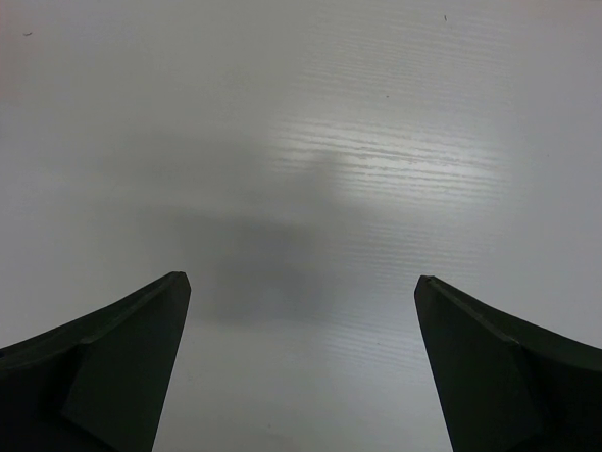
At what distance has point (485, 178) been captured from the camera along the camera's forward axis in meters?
0.27

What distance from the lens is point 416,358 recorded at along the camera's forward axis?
0.29 meters

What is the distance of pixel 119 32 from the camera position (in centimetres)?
27.3

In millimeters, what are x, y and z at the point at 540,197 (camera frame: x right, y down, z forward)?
(166, -20, 274)

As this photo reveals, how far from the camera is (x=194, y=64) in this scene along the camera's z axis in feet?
0.90

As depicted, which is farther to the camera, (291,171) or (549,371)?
(291,171)

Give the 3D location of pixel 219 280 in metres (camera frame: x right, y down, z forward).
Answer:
(-0.059, 0.039, 0.293)

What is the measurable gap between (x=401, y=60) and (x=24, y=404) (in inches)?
10.62

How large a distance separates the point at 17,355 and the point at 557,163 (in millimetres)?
308

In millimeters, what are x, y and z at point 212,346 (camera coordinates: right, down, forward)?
(-66, 90, 300)

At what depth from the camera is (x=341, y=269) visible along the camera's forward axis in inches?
11.33

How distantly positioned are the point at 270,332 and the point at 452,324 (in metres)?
0.20

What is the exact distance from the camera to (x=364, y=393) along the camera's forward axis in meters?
0.30

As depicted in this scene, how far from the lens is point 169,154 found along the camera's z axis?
0.28 m

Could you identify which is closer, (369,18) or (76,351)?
(76,351)

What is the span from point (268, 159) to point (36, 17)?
186 millimetres

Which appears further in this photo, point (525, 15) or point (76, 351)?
point (525, 15)

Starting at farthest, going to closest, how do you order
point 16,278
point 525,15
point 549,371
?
point 16,278
point 525,15
point 549,371

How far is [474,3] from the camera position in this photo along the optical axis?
0.26m

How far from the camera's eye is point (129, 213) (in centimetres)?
29.0

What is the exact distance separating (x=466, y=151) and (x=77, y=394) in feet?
0.86

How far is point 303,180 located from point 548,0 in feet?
0.65

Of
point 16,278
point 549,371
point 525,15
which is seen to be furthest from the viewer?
point 16,278
